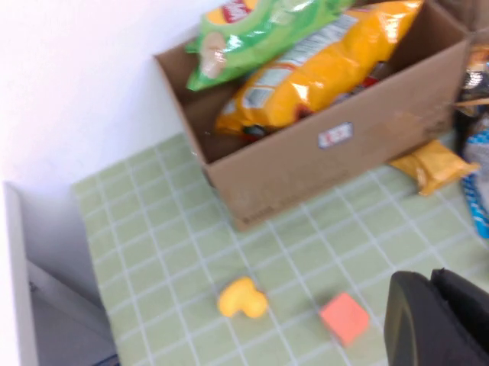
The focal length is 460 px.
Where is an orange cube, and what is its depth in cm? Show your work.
Pixel: (341, 314)
Opposite edges: (331, 330), (359, 305)
Span in the image = √((359 − 331)² + (330 − 305)²) = 38 px
Physical span ≈ 3.8 cm
Depth = focal length × physical span / span in the image = 460 × 3.8 / 38 = 46.0 cm
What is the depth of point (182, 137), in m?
0.709
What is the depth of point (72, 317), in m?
0.808
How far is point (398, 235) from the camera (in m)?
0.534
